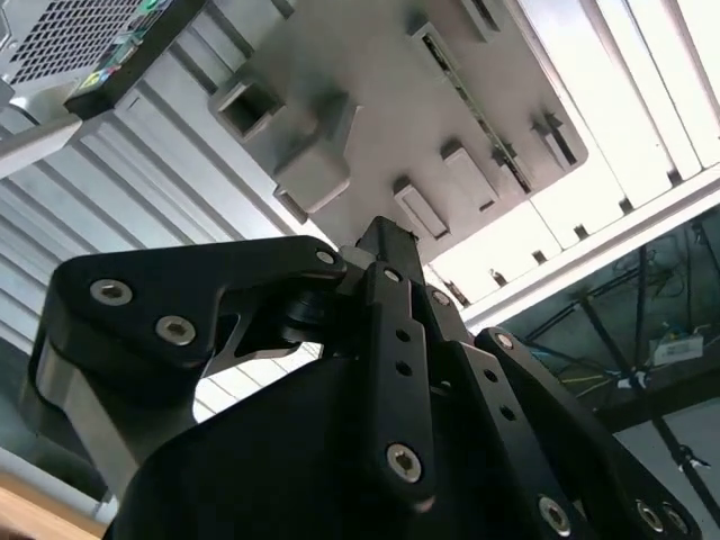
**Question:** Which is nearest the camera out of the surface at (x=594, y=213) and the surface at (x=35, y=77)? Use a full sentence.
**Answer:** For the surface at (x=594, y=213) versus the surface at (x=35, y=77), closer to the camera is the surface at (x=35, y=77).

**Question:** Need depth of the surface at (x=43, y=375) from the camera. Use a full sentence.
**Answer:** Seen from the camera, the surface at (x=43, y=375) lies at a depth of 0.078 meters.

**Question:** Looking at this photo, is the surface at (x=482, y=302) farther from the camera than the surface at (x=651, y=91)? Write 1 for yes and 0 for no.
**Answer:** 1

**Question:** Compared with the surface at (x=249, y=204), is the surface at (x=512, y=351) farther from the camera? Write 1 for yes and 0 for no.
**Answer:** 0

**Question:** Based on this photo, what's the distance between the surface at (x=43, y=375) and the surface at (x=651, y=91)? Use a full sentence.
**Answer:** The straight-line distance between the surface at (x=43, y=375) and the surface at (x=651, y=91) is 0.390 meters.

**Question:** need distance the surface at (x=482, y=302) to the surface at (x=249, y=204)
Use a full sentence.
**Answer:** In the real scene, the surface at (x=482, y=302) and the surface at (x=249, y=204) are separated by 0.233 meters, point to point.

